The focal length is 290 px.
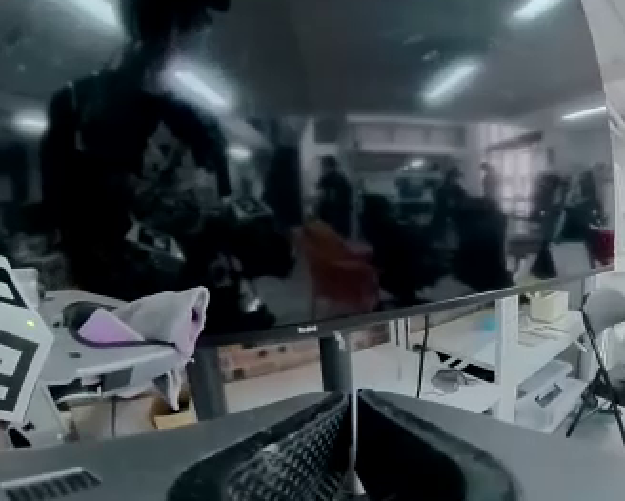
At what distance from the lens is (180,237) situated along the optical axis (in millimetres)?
290

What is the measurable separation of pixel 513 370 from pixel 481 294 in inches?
28.17

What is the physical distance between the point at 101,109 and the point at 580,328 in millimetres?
1799

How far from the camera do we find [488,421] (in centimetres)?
6.6

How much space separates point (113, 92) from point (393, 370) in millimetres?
1148

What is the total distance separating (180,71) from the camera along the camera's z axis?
26.9 centimetres

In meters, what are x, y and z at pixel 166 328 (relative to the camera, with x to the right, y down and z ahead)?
(-0.125, 0.066, 0.232)

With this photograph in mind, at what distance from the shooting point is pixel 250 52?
0.278m

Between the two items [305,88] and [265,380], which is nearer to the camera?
[305,88]

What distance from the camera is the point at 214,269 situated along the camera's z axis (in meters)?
0.298

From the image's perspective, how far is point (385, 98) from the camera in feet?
1.005

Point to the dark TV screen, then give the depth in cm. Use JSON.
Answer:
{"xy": [250, 84], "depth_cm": 28.3}

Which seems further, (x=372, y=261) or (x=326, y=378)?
(x=326, y=378)

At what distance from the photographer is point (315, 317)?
0.319 metres

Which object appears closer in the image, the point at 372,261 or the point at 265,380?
the point at 372,261

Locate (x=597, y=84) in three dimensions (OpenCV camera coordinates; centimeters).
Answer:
(57.0, -34.7, 37.1)

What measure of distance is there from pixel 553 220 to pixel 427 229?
0.814 ft

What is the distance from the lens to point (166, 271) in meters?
0.291
